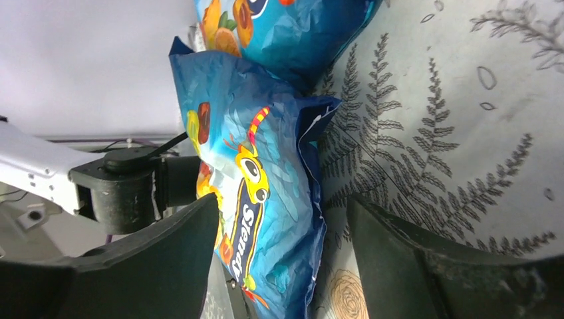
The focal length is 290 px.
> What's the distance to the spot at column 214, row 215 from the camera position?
Looks like 13.6 cm.
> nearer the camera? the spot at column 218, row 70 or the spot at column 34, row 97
That's the spot at column 218, row 70.
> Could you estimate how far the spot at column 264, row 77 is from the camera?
Around 14.7 cm.
